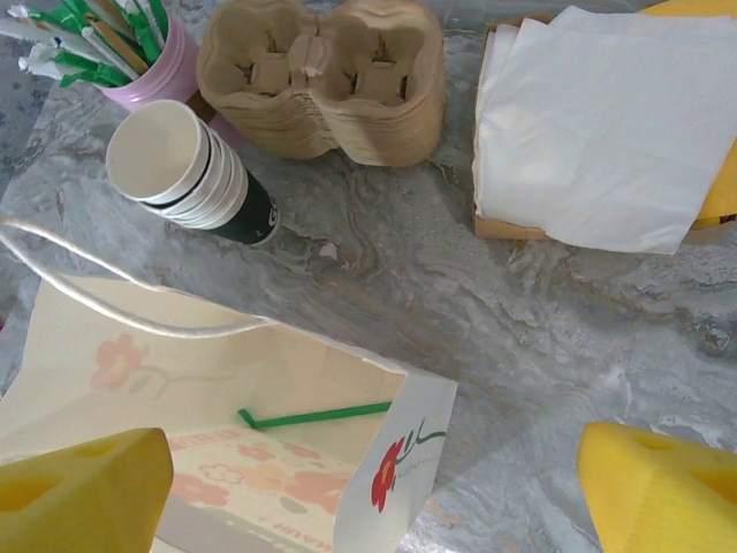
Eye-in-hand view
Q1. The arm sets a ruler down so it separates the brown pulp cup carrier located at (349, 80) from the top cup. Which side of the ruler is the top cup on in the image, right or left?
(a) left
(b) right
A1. (a) left

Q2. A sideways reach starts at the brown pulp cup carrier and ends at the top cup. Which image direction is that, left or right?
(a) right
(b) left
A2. (b) left

